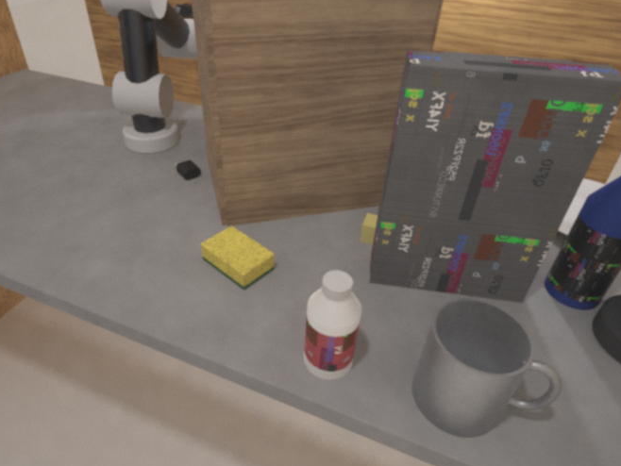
Q1. Which has more distance from the camera: the bottle near <331, 326> or the sponge near <238, 257>?
A1. sponge

Q2. Which object lies further away from the lens, the box near <486, 168> or point <51, 328>?
A2. point <51, 328>

Q3. Between point <196, 142> and point <315, 365>, which is at greater depth?
A3. point <196, 142>

Q4. is the camera less than 200 mm away from point <511, 77>
A4. No.

Q5. I want to know how far point <460, 347> is from the sponge near <238, 257>. Use mm.
A5. 296

Q6. How much distance separates the camera from point <272, 105>? Use mm.
A6. 601

Q7. Give me the range from the camera to point <460, 347>. Use mm.
A7. 513

